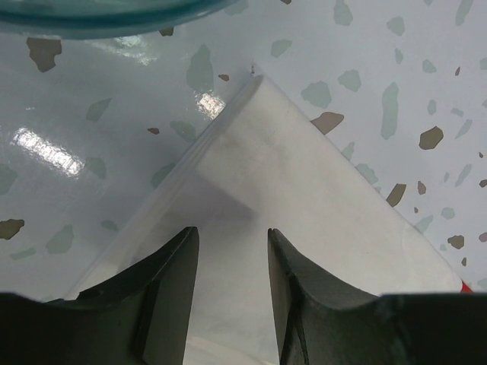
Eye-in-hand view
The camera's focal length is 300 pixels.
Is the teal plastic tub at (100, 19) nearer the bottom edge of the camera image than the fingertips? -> No
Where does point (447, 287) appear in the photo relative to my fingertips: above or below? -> Below
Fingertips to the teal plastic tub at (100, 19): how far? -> 11.1 cm
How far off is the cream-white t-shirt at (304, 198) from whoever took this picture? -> 17.3 cm
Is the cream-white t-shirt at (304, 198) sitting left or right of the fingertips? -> Right
